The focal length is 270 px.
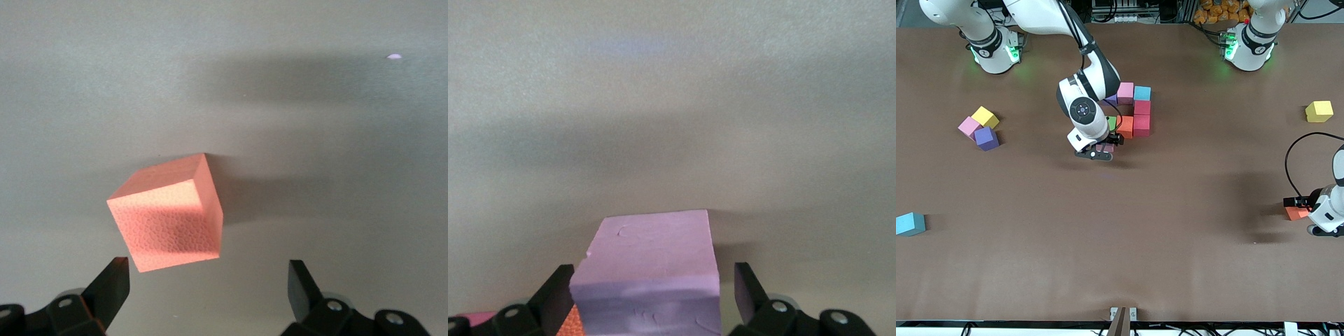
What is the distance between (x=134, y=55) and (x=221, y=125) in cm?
8.4

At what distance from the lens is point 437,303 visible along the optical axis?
10.38 inches

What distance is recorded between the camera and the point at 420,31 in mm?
189

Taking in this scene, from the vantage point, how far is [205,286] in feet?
0.889

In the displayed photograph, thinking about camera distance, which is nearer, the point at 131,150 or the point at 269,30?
the point at 269,30

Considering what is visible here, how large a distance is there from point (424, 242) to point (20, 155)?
0.367m

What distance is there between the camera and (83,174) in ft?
0.778

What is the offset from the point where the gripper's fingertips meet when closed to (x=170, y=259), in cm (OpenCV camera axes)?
(-2.9, 0.0, 2.7)

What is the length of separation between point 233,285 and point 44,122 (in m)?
0.226

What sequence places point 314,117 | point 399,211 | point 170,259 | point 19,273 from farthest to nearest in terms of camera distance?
point 19,273, point 399,211, point 314,117, point 170,259

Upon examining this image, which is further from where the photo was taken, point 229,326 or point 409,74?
point 229,326

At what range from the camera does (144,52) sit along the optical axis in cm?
20.2

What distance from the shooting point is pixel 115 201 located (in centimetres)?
18.0

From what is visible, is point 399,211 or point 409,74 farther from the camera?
point 399,211

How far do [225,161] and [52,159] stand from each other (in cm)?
15.0

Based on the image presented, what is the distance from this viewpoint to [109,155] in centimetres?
23.0

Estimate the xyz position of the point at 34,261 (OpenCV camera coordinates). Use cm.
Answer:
(-19.3, 9.1, 27.1)

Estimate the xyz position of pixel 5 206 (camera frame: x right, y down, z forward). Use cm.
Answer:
(-20.7, 3.3, 25.1)

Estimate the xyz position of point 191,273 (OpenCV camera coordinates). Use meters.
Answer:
(-0.034, 0.101, 0.267)

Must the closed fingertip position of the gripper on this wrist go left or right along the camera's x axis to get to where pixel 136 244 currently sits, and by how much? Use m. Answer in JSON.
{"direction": "left", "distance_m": 0.052}

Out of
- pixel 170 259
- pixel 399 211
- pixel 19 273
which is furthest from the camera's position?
pixel 19 273

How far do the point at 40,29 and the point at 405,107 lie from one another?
281 millimetres

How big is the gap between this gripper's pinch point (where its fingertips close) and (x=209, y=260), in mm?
100

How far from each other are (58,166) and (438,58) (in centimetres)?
31.2

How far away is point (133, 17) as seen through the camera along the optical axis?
0.194m

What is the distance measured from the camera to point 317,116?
211 millimetres

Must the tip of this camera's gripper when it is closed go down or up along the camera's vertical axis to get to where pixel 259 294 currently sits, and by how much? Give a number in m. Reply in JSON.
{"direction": "down", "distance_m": 0.061}
